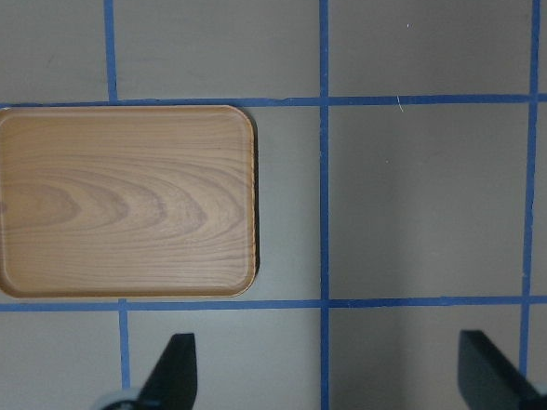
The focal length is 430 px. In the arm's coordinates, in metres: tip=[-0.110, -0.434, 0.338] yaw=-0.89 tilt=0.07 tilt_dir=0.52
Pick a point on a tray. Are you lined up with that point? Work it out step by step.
Tray: pixel (117, 201)
Going straight down, the gripper lands at: (300, 225)
Error right in the image ≈ -0.214 m
Error up in the image ≈ 0.033 m
Image right, in the arm's axes = (cos(yaw), sin(yaw)) = (cos(-0.89), sin(-0.89)) = (0.629, -0.777)
Image up, in the arm's axes = (-sin(yaw), cos(yaw)) = (0.777, 0.629)
Move = error right * image right + error up * image up = -0.214 * (0.629, -0.777) + 0.033 * (0.777, 0.629) = (-0.109, 0.187) m
New position = tip + move = (-0.110, -0.434) + (-0.109, 0.187) = (-0.219, -0.247) m
Distance to move = sqrt((-0.109)^2 + 0.187^2) = 0.216 m
Lined up (within 0.02 m)? 0.216 >= 0.02, so no
